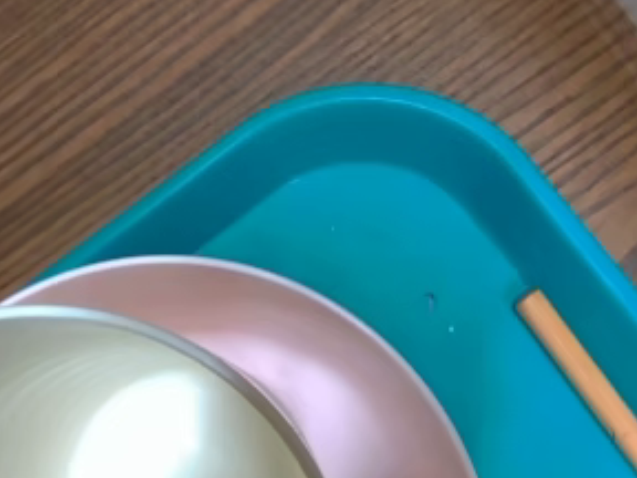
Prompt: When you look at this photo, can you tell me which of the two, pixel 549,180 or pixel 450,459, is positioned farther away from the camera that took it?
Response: The more distant is pixel 549,180.

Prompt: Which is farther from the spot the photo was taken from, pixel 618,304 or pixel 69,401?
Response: Pixel 618,304 is farther.

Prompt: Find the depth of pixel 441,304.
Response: The depth is 17.2 centimeters.

